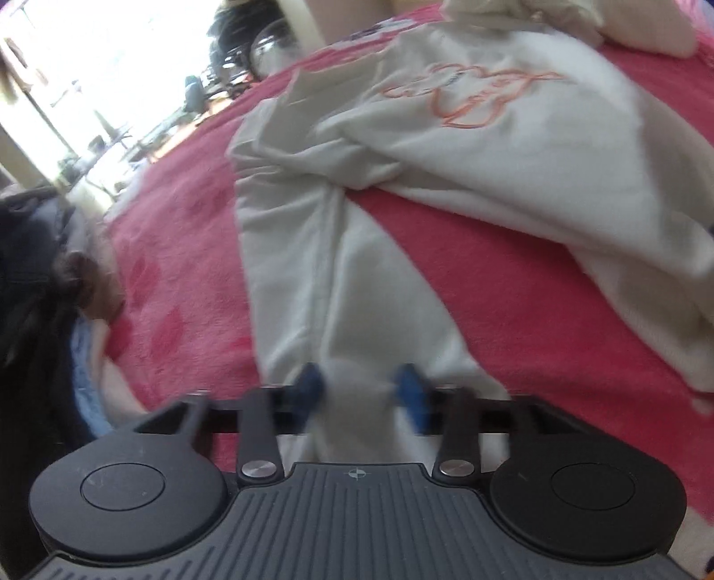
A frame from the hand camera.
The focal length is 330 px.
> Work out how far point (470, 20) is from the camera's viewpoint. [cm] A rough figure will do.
35
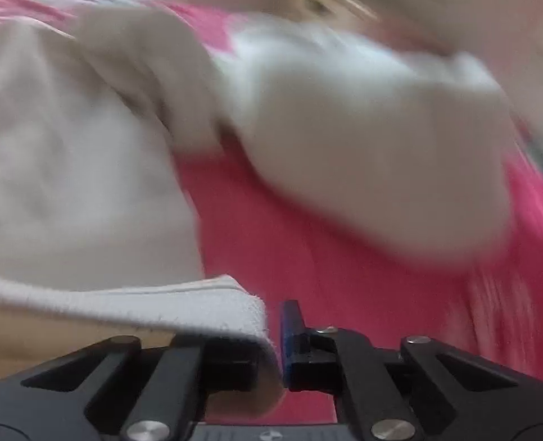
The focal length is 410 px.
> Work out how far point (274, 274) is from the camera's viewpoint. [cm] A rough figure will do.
29
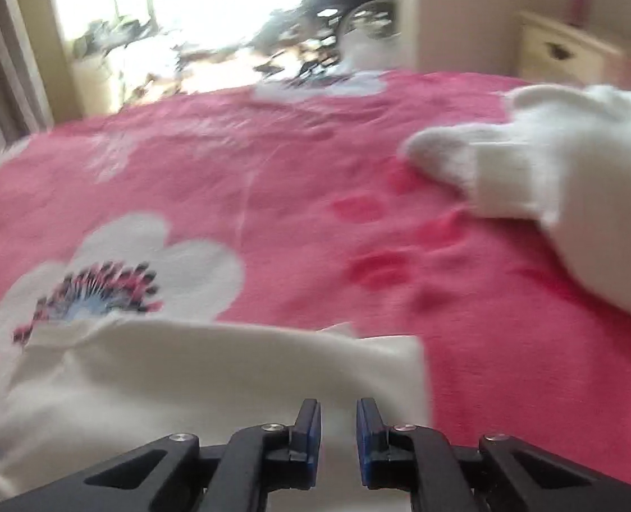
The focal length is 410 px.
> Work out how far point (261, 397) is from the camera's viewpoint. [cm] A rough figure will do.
18
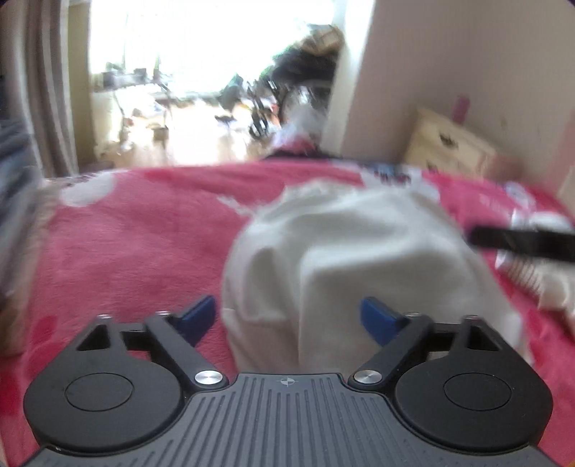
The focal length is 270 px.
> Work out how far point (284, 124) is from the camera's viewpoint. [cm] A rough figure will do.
169
